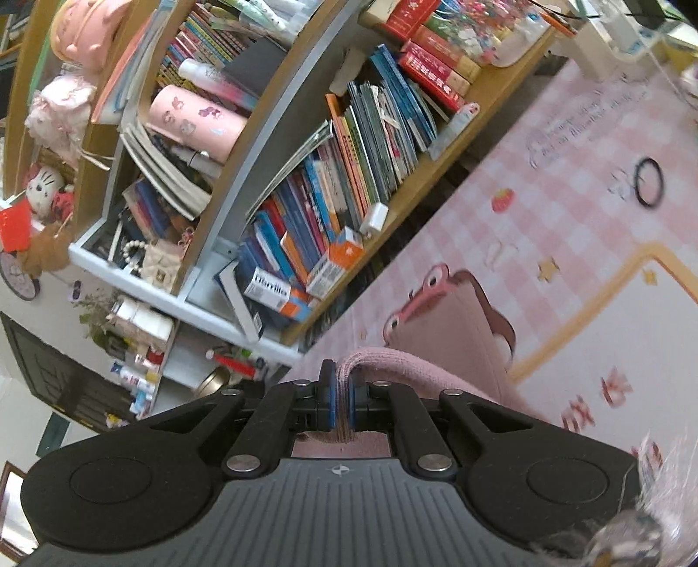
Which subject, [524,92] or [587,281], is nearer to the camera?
[587,281]

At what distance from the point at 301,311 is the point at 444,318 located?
0.38 m

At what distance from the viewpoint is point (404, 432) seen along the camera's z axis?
0.07 metres

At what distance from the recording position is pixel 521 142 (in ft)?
1.21

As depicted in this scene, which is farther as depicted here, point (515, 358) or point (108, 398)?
point (108, 398)

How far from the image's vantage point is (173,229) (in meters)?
0.62

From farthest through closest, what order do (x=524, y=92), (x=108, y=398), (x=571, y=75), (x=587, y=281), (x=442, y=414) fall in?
1. (x=108, y=398)
2. (x=524, y=92)
3. (x=571, y=75)
4. (x=587, y=281)
5. (x=442, y=414)

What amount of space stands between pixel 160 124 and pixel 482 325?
1.751 feet

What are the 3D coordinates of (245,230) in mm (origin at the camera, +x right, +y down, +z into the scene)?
(-188, -118, 641)

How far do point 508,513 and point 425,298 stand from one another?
0.41 metres

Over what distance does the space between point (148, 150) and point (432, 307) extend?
0.50 metres

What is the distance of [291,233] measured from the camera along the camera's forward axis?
0.64 m

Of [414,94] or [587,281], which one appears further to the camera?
[414,94]

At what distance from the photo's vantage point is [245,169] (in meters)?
0.59

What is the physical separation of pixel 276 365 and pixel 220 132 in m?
0.63

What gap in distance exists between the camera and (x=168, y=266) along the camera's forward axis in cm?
60.8

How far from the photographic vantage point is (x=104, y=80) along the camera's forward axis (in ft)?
1.12

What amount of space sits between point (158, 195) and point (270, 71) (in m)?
0.34

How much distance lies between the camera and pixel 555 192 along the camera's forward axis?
0.29 metres

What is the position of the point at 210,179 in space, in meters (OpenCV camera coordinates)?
(-0.230, -0.196, 0.533)

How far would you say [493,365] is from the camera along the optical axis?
0.28 metres

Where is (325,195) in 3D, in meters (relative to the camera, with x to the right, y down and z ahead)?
(-0.023, -0.173, 0.587)

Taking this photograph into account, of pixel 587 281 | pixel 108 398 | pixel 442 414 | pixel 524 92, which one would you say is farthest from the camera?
pixel 108 398
